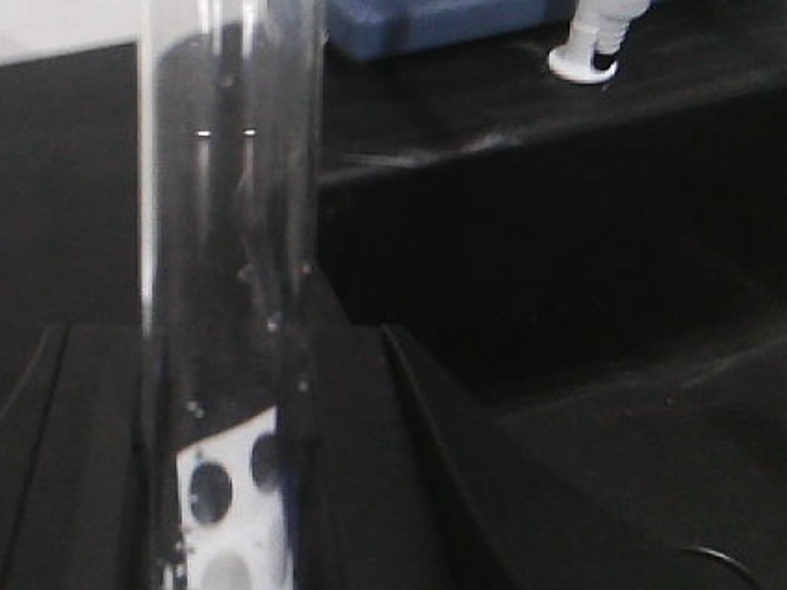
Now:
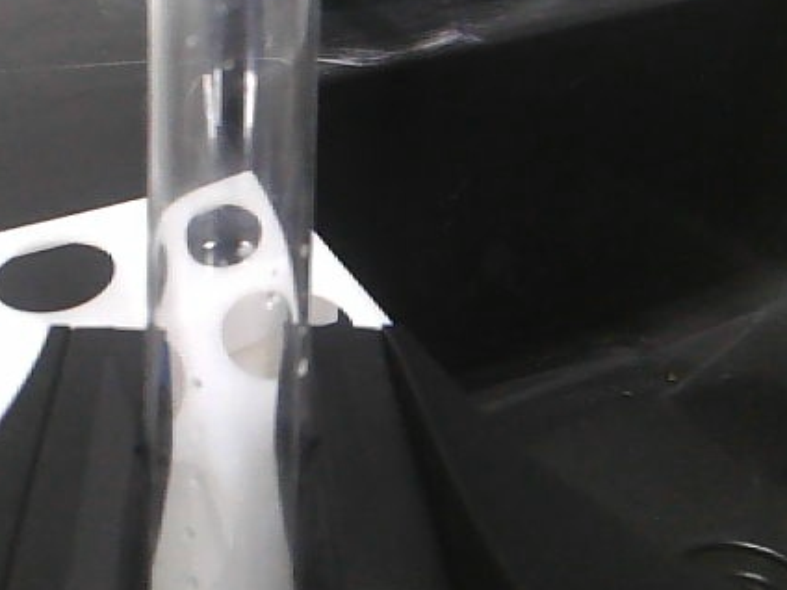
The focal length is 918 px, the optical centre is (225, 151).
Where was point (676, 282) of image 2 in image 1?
[683, 321]
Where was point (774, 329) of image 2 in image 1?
[768, 363]
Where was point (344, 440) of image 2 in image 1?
on the gripper
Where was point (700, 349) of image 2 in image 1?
[699, 378]
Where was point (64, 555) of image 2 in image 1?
on the gripper
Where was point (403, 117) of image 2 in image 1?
[448, 204]
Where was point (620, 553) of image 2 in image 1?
on the gripper
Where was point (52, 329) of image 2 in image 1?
on the gripper
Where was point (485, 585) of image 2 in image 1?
on the gripper
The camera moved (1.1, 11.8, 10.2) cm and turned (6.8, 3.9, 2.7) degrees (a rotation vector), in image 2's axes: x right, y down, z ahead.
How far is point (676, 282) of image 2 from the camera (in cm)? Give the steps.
Match in image 1: (683, 321)
Lens distortion: small
Without the rotation = (683, 321) rotated by (-6.8, -3.9, -2.7) degrees = (629, 409)
Parallax in y = 409 - 282 = 127 px
Pixels from centre = 409 - 151 = 258 px
Depth = (focal length * move down - pixels from centre * move ahead) / parallax = (918 * 11.8 - 258 * 10.2) / 127 = (10832.4 - 2631.6) / 127 = 8200.8 / 127 = 64.6 cm
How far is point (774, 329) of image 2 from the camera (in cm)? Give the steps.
Match in image 1: (768, 363)
Lens distortion: small
Without the rotation = (768, 363) rotated by (-6.8, -3.9, -2.7) degrees = (715, 446)
Parallax in y = 446 - 329 = 117 px
Pixels from centre = 446 - 151 = 295 px
Depth = (focal length * move down - pixels from centre * move ahead) / parallax = (918 * 11.8 - 295 * 10.2) / 117 = (10832.4 - 3009) / 117 = 7823.4 / 117 = 66.9 cm
